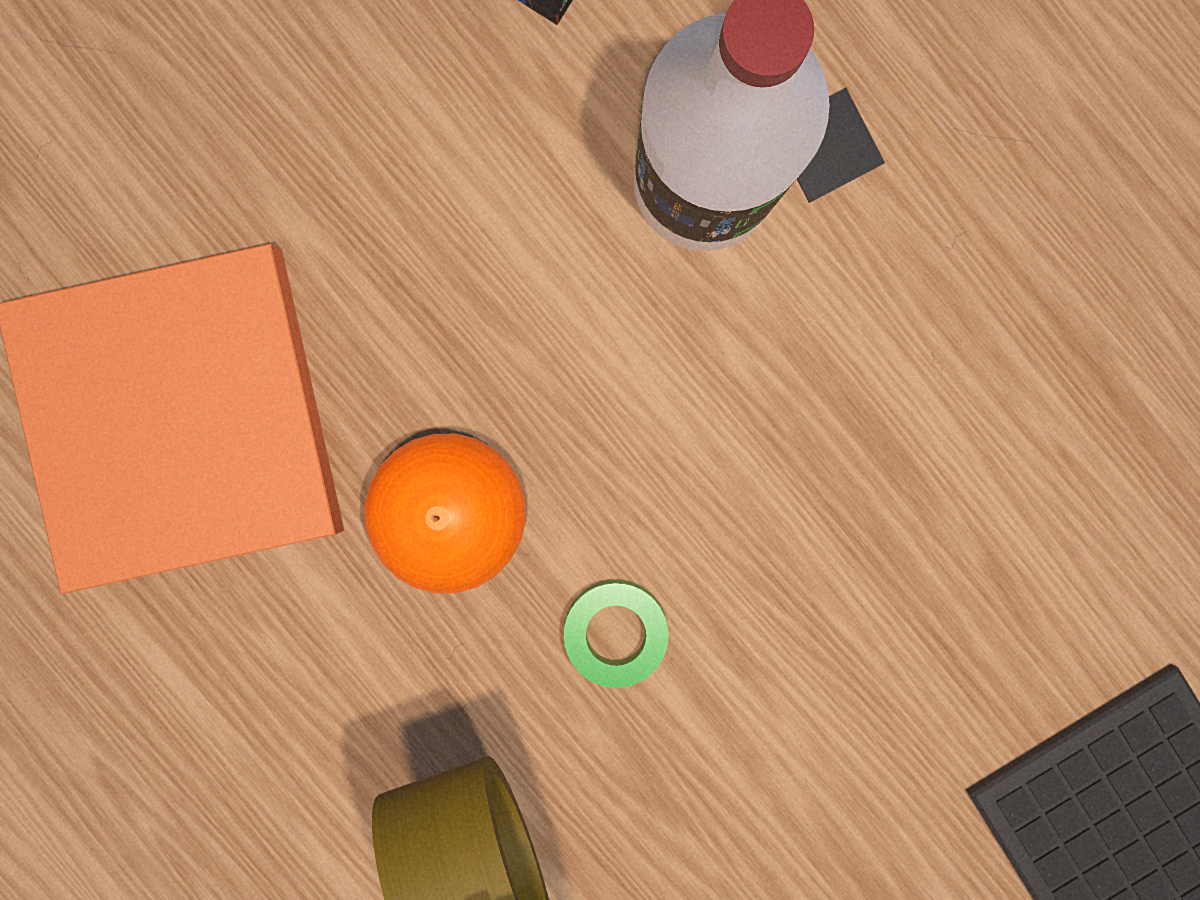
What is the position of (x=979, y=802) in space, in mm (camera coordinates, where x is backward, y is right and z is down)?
(-767, 202, 188)

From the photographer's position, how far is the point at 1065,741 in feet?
2.513

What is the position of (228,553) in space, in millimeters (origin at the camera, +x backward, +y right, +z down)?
(-751, -194, 54)

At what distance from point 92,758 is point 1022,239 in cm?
57.6

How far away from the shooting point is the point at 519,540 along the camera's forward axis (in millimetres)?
733

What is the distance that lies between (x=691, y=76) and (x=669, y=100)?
0.065ft

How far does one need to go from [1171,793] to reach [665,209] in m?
0.410

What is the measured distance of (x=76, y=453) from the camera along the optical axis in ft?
2.460

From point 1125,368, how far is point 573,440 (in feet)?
0.984

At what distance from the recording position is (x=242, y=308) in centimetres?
74.8

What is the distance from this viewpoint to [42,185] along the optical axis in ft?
2.540

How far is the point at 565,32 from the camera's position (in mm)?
772

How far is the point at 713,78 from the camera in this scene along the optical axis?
20.47 inches

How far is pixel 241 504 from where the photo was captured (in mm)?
750
